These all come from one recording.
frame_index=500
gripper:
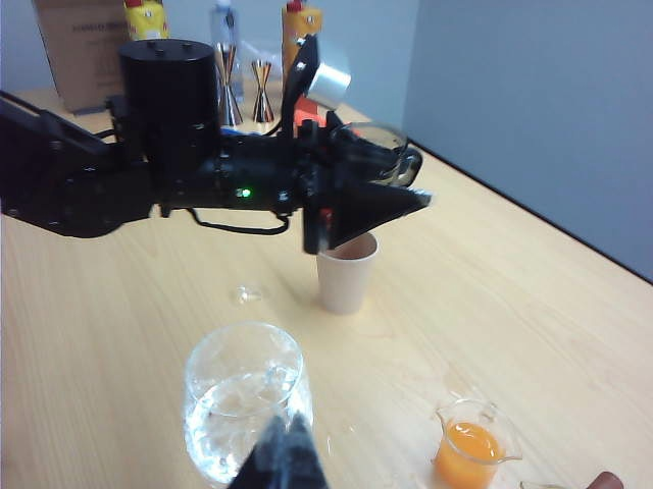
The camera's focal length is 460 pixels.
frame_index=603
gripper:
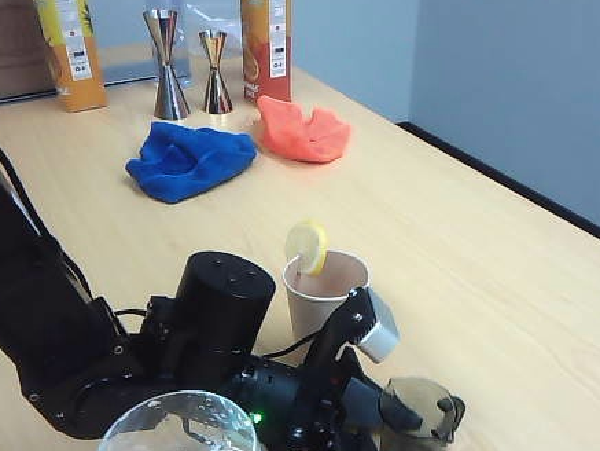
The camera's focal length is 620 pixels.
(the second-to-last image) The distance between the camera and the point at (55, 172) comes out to 0.28 metres.
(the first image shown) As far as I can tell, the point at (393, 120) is 2.76 metres from the camera.
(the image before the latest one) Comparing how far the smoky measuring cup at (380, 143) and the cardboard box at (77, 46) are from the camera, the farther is the cardboard box.
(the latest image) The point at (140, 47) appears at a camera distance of 1.37 metres.
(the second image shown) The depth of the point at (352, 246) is 0.73 metres.
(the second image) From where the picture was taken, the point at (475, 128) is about 2.52 metres away.
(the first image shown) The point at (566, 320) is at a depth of 0.58 metres.
